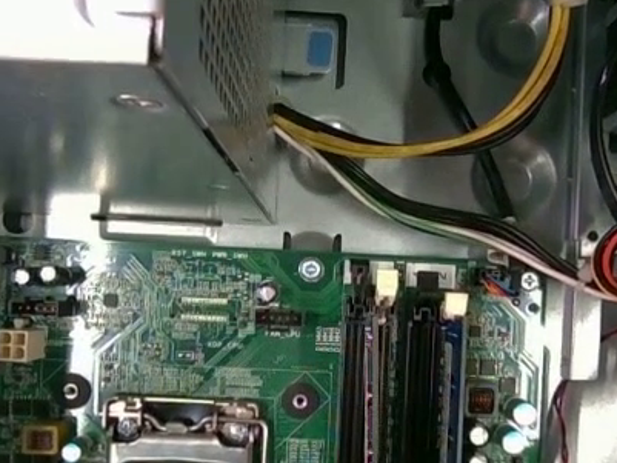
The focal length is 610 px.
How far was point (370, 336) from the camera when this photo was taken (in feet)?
0.629

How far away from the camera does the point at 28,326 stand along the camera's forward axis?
200mm

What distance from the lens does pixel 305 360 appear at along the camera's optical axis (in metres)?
0.199

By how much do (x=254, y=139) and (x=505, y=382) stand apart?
11.6 centimetres

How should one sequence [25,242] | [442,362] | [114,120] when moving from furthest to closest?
[25,242] > [442,362] > [114,120]

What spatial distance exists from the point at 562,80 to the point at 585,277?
75 millimetres

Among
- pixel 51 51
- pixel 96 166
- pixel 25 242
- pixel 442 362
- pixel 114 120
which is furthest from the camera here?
pixel 25 242

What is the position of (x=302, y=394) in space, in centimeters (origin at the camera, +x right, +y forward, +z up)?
(-0.2, 19.7, -5.4)

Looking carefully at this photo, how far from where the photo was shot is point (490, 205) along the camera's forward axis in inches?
8.35

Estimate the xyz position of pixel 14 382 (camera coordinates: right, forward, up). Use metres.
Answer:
(-0.096, 0.200, -0.050)

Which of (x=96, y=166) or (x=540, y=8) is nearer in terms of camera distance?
(x=96, y=166)

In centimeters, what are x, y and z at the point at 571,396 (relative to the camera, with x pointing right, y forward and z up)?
(9.4, 20.8, -5.9)

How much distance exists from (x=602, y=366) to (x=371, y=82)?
0.132 m

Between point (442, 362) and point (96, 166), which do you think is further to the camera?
point (442, 362)

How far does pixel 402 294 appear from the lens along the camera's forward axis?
0.191 meters

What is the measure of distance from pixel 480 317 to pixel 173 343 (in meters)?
0.102

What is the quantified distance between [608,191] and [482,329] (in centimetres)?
7.1

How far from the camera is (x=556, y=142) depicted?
0.704 ft

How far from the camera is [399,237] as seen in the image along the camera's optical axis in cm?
21.0

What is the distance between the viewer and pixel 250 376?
198 mm

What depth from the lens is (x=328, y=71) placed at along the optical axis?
21.9 cm

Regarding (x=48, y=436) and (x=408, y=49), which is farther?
(x=408, y=49)
